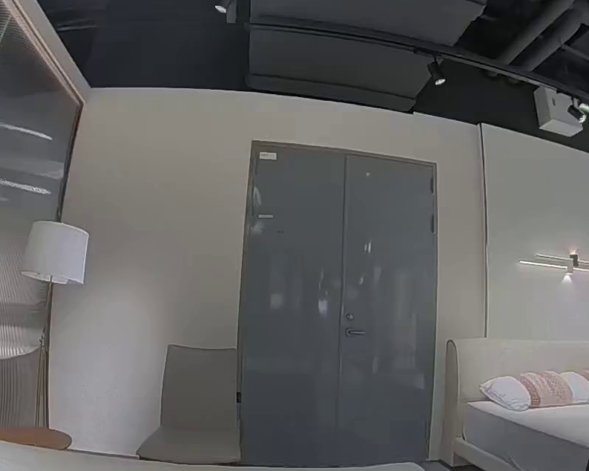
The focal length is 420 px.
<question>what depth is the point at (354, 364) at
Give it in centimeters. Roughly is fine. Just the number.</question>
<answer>286</answer>
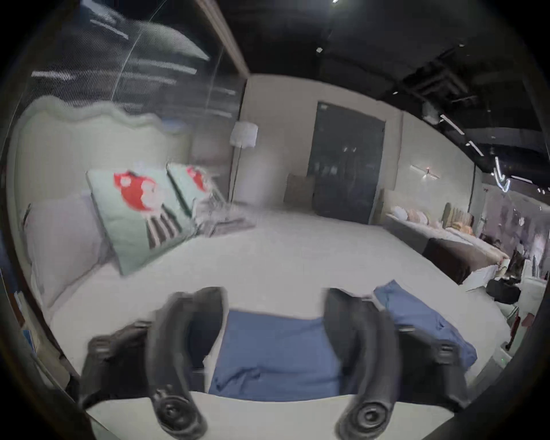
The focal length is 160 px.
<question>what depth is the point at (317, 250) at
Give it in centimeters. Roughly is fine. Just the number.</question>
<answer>76</answer>
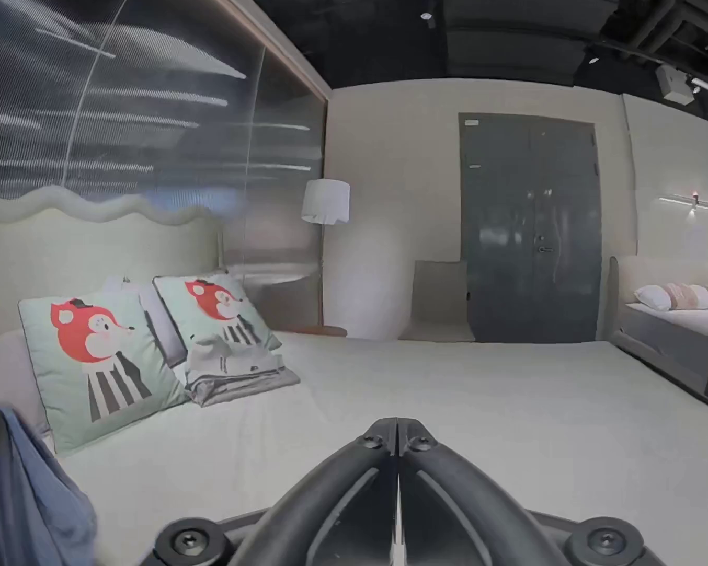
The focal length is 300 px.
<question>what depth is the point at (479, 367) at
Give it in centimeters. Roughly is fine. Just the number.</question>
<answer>89</answer>
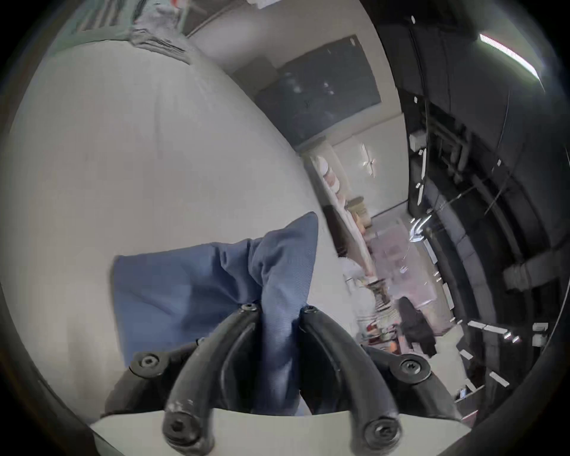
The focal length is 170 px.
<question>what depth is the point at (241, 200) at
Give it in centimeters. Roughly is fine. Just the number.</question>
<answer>37</answer>
